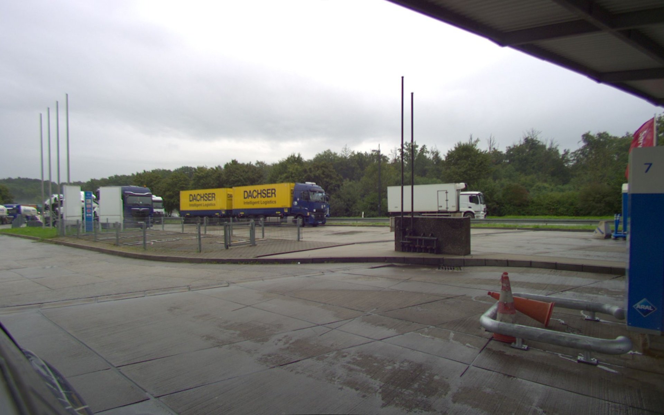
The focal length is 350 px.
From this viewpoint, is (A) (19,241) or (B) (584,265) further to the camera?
(A) (19,241)

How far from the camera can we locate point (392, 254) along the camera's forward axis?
10.2 m

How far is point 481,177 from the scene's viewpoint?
1699 inches

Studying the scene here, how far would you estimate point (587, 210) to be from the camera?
36389 millimetres

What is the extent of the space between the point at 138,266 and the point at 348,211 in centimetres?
4465

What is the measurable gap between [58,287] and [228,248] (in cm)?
536

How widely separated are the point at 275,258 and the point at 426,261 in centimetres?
415

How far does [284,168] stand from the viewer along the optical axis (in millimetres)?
54869

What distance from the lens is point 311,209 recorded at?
99.2 feet

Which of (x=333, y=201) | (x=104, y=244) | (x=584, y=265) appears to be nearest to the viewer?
(x=584, y=265)

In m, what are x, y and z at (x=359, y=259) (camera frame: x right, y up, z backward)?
(0.89, -1.41, -9.51)

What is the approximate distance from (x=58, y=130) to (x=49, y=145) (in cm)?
254

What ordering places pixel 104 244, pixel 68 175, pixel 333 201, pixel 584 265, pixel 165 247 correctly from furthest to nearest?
pixel 333 201 > pixel 68 175 > pixel 104 244 > pixel 165 247 > pixel 584 265

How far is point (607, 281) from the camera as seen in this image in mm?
6847

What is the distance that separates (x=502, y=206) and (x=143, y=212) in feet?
128

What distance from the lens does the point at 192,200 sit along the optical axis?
129 feet

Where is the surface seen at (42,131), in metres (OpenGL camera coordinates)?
(-24.79, 6.30, -30.07)

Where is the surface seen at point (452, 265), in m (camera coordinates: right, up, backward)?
(3.30, -1.51, -9.09)

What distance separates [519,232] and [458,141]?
86.8ft

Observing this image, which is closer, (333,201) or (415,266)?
(415,266)

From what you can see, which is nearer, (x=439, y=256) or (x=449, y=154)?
(x=439, y=256)

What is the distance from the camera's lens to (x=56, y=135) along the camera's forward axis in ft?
87.7

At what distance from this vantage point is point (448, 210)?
35574mm
